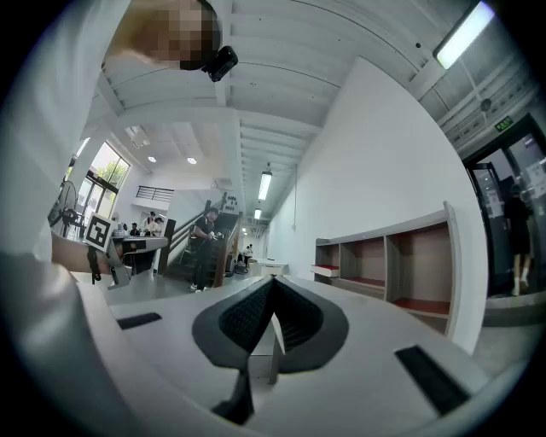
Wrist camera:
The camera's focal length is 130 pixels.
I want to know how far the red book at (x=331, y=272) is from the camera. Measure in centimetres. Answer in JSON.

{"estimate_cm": 66.7}

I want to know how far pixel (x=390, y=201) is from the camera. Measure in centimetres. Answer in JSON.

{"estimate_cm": 52.3}

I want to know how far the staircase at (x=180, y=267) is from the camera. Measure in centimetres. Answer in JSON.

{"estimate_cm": 282.9}

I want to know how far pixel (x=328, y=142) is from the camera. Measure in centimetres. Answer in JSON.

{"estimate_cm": 127.1}

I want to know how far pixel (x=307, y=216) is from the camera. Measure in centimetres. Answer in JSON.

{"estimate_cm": 167.1}

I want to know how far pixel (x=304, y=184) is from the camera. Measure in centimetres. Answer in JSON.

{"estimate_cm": 196.0}

